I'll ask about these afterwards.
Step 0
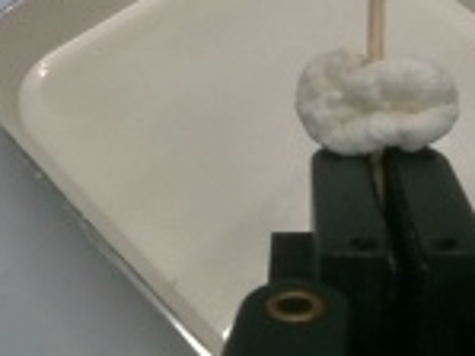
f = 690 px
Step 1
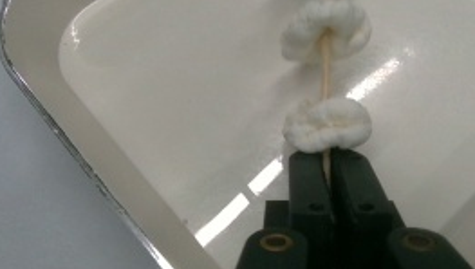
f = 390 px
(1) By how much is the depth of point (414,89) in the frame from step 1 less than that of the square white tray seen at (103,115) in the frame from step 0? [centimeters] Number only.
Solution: 8
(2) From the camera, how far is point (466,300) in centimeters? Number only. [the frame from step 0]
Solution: 7
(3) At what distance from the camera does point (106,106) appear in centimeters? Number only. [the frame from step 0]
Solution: 20
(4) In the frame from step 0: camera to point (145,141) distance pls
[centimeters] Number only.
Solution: 19
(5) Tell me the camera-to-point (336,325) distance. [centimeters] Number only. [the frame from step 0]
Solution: 7
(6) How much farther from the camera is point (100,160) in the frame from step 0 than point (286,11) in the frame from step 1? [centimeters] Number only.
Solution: 6
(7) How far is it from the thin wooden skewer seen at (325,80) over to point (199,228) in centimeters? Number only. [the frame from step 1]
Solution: 6
